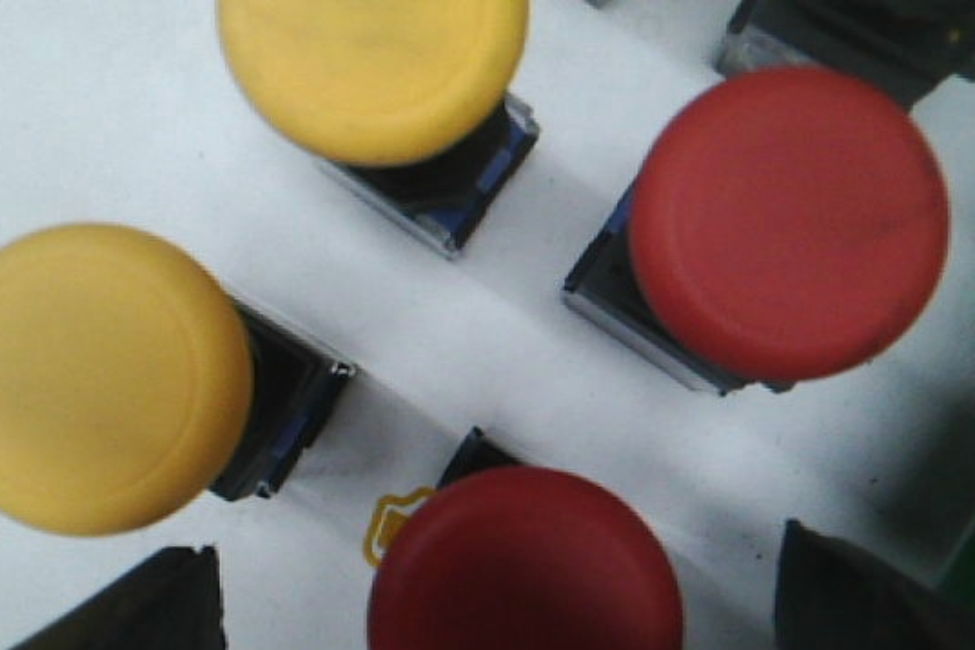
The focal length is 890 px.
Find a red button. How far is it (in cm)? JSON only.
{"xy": [523, 625], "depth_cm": 10.6}
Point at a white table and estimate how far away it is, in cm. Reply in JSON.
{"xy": [42, 128], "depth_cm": 18.2}
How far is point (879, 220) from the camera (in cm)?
10.6
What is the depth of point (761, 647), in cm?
18.3
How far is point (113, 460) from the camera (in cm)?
10.6
